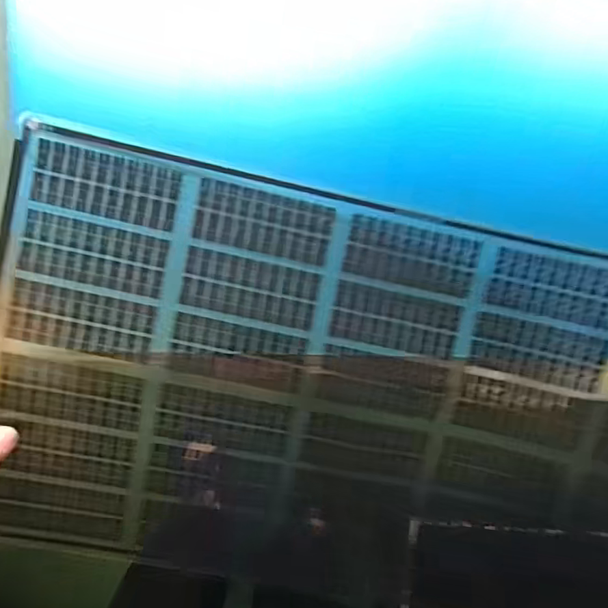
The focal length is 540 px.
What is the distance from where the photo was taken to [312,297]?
431 millimetres

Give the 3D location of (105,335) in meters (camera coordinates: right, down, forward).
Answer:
(-0.148, 0.029, 0.408)

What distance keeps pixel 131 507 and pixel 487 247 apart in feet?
1.173

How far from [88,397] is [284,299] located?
16.9 centimetres

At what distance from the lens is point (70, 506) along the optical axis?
42.2cm

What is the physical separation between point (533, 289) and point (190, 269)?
0.884 feet

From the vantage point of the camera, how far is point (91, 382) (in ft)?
1.332

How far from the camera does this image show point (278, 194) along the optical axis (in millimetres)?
432

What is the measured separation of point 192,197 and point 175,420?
6.72 inches

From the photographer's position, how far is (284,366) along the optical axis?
0.422 meters

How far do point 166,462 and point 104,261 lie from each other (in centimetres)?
16.3

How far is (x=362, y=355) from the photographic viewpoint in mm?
429

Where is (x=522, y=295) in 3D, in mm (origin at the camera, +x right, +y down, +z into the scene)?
(175, -1, 439)

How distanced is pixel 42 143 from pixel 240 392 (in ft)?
0.757

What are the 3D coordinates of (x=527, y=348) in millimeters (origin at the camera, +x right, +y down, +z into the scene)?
(184, 42, 441)

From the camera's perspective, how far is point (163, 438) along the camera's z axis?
41.9 cm

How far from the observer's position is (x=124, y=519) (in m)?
0.429

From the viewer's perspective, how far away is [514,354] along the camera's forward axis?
0.442 metres
